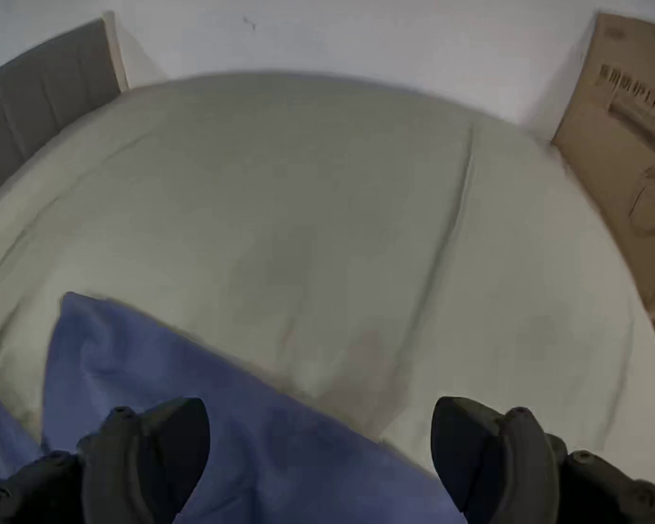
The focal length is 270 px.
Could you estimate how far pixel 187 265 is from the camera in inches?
7.48

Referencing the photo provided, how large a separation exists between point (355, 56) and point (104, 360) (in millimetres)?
807

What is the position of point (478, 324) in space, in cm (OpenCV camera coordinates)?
(11.1, 4.3, 17.4)

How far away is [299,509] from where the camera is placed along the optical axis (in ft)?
0.305

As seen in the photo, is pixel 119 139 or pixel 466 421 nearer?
pixel 466 421

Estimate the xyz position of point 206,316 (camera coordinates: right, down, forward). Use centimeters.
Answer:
(-8.0, 3.5, 16.4)

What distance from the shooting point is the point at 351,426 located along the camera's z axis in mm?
127

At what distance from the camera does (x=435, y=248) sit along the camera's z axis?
218 millimetres

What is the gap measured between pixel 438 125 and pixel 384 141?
166mm

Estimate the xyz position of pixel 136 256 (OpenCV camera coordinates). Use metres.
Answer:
(-0.164, -0.008, 0.193)

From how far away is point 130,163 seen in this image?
297mm

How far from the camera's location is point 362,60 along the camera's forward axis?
0.596 metres

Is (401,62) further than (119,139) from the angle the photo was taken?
Yes

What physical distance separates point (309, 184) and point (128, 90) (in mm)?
1026

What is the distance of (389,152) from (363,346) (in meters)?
0.262

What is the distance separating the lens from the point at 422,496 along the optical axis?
99mm

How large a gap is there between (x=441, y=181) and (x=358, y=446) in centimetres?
28.5

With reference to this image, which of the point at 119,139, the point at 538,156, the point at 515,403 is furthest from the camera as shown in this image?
the point at 538,156

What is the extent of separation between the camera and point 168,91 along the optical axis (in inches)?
22.07

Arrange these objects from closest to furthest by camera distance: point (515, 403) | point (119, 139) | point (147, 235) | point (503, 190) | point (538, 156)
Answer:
point (515, 403)
point (147, 235)
point (503, 190)
point (119, 139)
point (538, 156)

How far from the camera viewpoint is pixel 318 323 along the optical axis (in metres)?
0.168

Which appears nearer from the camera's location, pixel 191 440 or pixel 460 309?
pixel 191 440

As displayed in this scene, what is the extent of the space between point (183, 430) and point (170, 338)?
3.61 inches
